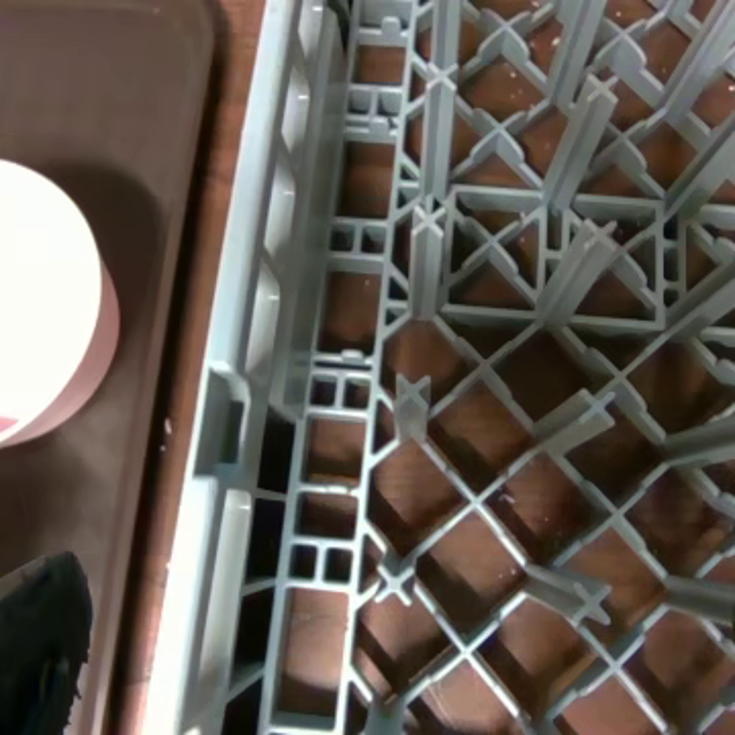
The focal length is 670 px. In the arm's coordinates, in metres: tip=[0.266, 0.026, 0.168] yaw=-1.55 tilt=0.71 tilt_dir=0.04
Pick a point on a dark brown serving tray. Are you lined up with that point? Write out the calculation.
Dark brown serving tray: pixel (74, 72)
Where the gripper would land if lowered straight down: (410, 575)
Offset right in the picture ≈ -0.165 m
Offset up in the picture ≈ 0.232 m
Picture right, in the arm's axes = (cos(yaw), sin(yaw)) = (cos(-1.55), sin(-1.55)) = (0.021, -1.000)
Picture up, in the arm's axes = (-sin(yaw), cos(yaw)) = (1.000, 0.021)
Move = offset right × picture right + offset up × picture up = -0.165 × (0.021, -1.000) + 0.232 × (1.000, 0.021) = (0.229, 0.170) m
Target = tip + move = (0.266, 0.026) + (0.229, 0.170) = (0.495, 0.196) m
Length of the move = √(0.229² + 0.170²) = 0.285 m
Lined up (within 0.02 m)? 0.285 ≥ 0.02, so no
